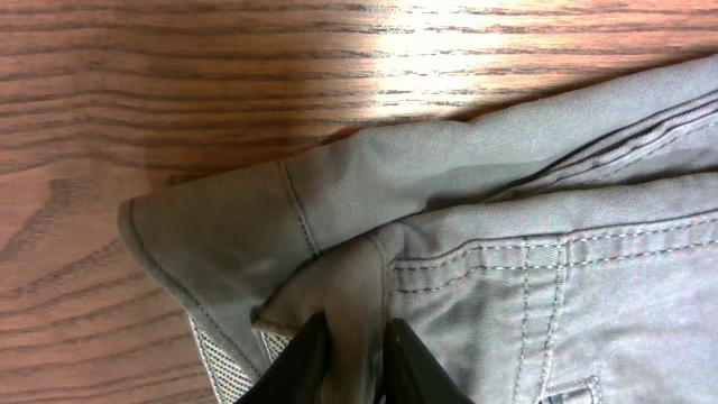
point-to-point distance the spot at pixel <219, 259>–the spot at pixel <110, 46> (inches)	2.3
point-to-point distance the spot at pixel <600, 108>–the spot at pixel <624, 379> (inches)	4.4
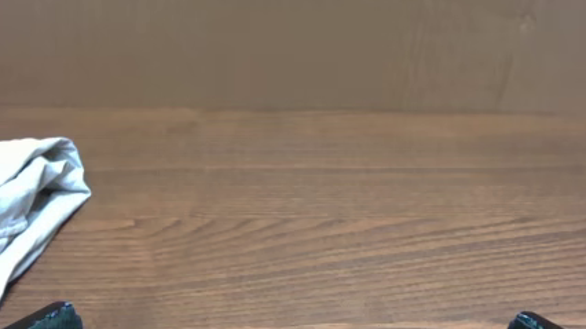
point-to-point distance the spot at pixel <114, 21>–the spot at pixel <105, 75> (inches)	2.8
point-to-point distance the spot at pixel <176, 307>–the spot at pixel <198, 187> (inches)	6.0
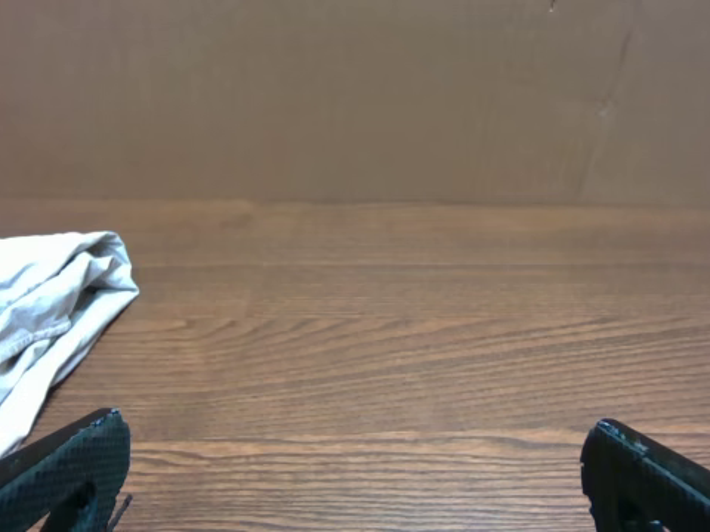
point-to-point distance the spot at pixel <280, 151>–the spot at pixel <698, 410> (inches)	18.5
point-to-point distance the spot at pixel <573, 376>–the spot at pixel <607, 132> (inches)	14.7
